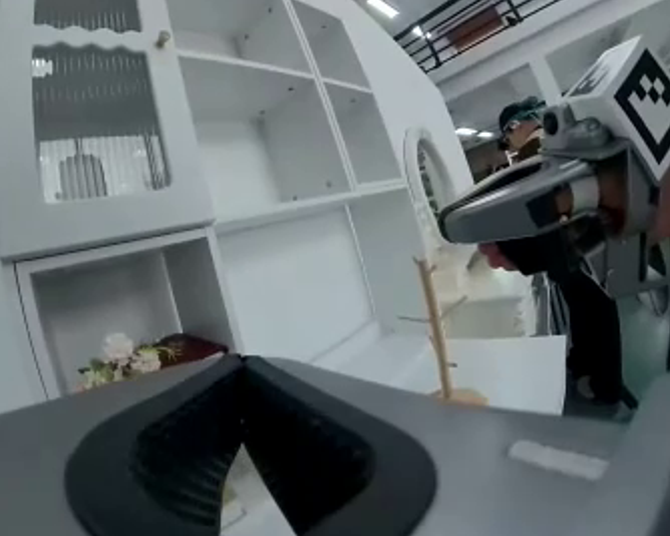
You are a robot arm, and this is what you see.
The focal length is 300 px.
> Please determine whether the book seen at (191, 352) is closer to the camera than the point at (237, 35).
Yep.
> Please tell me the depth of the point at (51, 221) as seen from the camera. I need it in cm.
~23.9 centimeters.
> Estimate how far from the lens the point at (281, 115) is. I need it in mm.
~745 millimeters.
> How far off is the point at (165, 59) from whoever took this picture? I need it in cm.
~35.5 centimeters.
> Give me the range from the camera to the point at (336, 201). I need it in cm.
~67.6 centimeters.
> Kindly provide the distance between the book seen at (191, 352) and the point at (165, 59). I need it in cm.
~49.1 centimeters.
